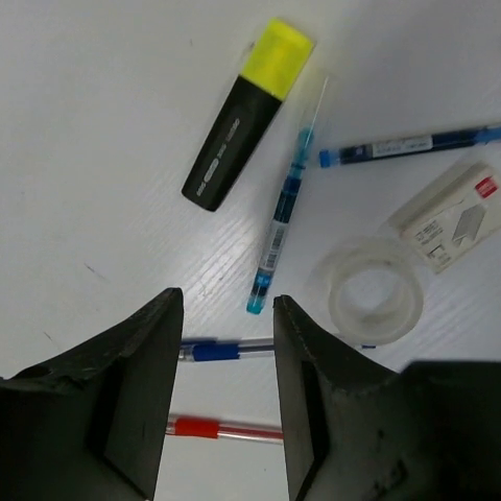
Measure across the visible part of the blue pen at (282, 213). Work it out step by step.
Actual size ≈ 14.1 cm
Opposite edges: (253, 313), (325, 75)
Size in pixels = sqrt((325 - 253)^2 + (313 - 75)^2) = 249 px
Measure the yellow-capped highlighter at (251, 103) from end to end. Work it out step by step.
Actual size ≈ 10.4 cm
Opposite edges: (196, 204), (293, 28)
Size in pixels = sqrt((293 - 196)^2 + (204 - 28)^2) = 201 px
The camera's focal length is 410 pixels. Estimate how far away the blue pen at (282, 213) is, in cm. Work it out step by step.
Depth = focal length * actual size / size in pixels = 410 * 14.1 / 249 = 23.2 cm
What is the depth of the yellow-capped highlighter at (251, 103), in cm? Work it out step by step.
Depth = focal length * actual size / size in pixels = 410 * 10.4 / 201 = 21.2 cm
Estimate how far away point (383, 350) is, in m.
0.249
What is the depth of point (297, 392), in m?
0.081
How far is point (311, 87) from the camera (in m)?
0.221
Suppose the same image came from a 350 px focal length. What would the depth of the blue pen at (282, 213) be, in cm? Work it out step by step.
Depth = focal length * actual size / size in pixels = 350 * 14.1 / 249 = 19.8 cm
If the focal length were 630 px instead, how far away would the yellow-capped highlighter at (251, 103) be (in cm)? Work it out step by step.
Depth = focal length * actual size / size in pixels = 630 * 10.4 / 201 = 32.6 cm
